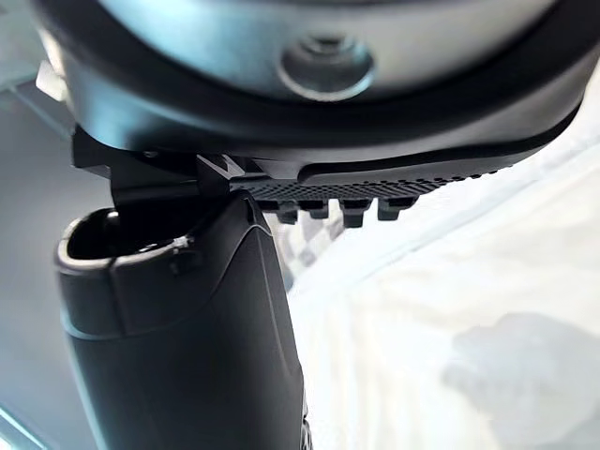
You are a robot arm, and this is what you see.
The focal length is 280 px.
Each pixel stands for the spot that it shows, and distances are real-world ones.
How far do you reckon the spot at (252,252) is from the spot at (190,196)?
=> 0.019 m
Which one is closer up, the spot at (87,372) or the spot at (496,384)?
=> The spot at (87,372) is in front.
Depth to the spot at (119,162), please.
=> 0.064 m.
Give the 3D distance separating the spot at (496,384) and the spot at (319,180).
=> It's about 0.158 m.
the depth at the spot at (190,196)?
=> 0.063 m or so.
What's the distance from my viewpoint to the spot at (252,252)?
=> Maybe 0.070 m.
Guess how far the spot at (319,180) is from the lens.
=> About 0.078 m from the camera.
